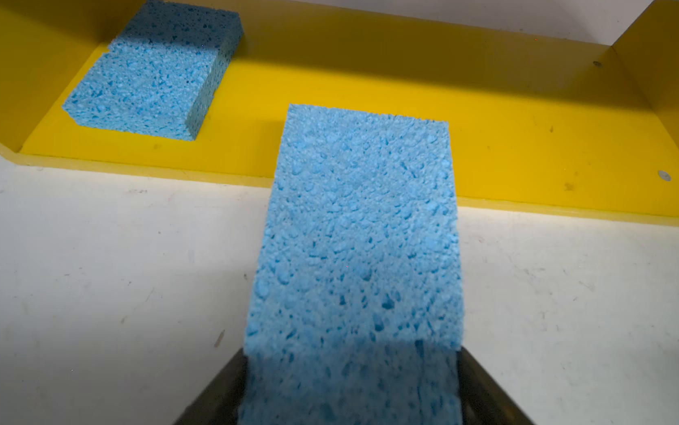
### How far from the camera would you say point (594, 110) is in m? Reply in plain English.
It's roughly 0.233 m from the lens.

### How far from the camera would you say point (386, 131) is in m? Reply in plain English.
It's roughly 0.122 m from the lens.

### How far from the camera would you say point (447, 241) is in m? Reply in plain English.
It's roughly 0.103 m from the lens.

